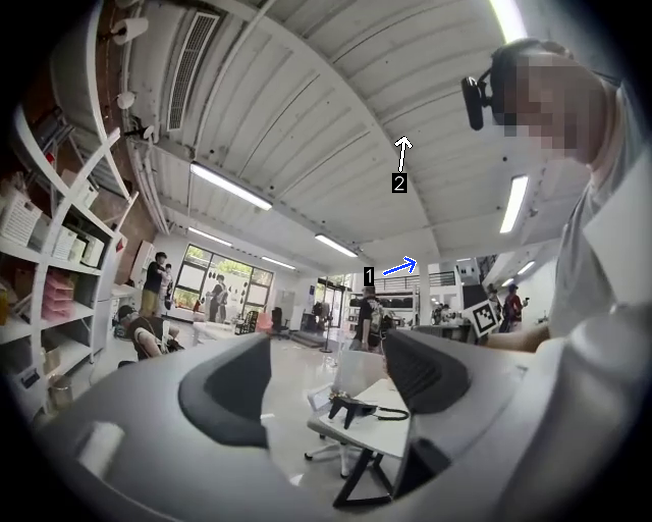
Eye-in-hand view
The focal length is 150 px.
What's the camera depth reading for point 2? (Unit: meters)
1.3

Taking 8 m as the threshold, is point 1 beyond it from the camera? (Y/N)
N

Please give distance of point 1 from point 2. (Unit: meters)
3.2

